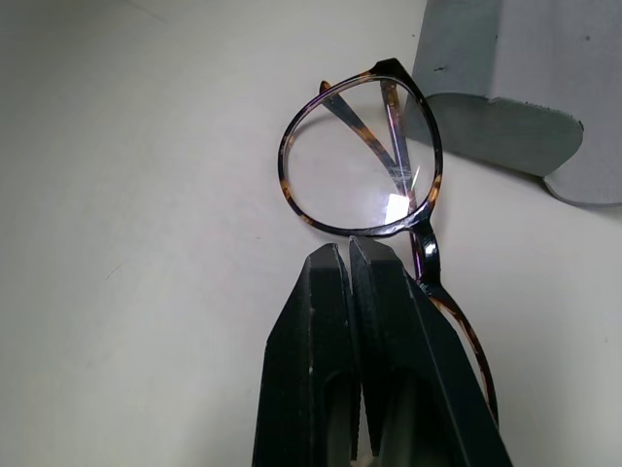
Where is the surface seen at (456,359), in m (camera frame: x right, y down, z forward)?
(0.024, 0.020, 0.061)

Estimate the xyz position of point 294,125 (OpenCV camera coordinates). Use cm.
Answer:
(-0.4, -3.6, 13.0)

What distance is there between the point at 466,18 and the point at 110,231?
5.04 inches

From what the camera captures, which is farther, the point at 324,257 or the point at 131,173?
the point at 131,173

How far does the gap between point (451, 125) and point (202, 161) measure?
0.080 metres

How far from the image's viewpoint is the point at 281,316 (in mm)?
70

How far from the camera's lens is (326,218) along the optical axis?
121 millimetres

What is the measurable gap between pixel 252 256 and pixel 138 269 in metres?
0.032

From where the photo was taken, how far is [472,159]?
13.7 centimetres

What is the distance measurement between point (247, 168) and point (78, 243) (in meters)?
0.053

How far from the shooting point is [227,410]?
0.332 ft

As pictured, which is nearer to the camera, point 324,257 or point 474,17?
point 324,257

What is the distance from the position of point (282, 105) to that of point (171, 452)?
10.9cm

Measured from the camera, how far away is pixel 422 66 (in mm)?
119

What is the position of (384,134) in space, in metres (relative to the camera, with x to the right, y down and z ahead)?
(0.026, -0.033, 0.127)

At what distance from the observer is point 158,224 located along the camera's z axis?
11.3 cm

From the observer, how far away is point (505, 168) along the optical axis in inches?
5.45

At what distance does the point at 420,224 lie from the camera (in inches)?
4.65

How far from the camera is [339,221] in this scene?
0.121m

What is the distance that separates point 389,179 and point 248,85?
59 mm
